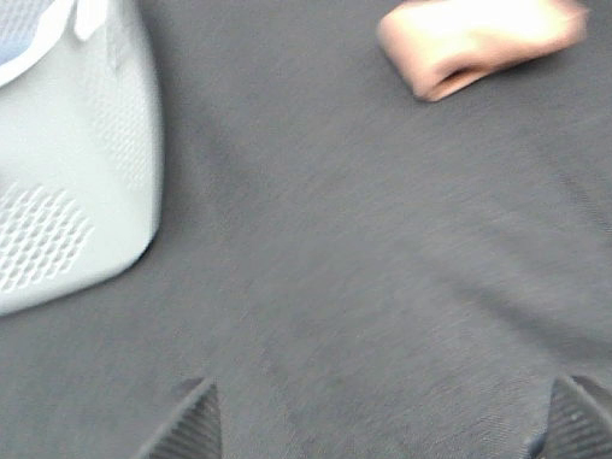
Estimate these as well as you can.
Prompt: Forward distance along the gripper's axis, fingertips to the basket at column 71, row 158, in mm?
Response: About 264 millimetres

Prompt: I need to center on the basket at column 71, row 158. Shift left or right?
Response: Left

